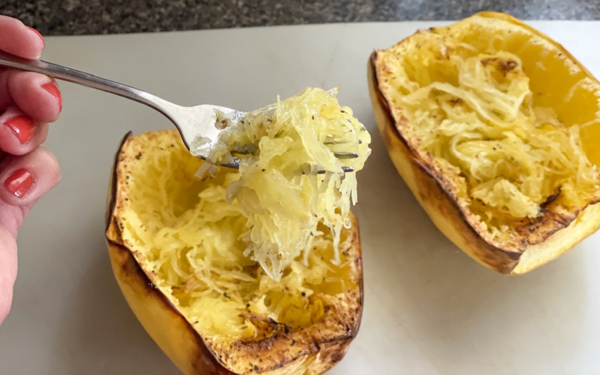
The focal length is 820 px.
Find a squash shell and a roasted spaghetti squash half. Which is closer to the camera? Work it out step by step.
Squash shell: pixel (186, 334), depth ≈ 39.6 cm
Roasted spaghetti squash half: pixel (231, 259), depth ≈ 44.3 cm
Comparison: 39.6 < 44.3
Answer: squash shell
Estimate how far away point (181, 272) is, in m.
0.43
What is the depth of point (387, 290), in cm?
48.1
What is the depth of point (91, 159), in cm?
51.2
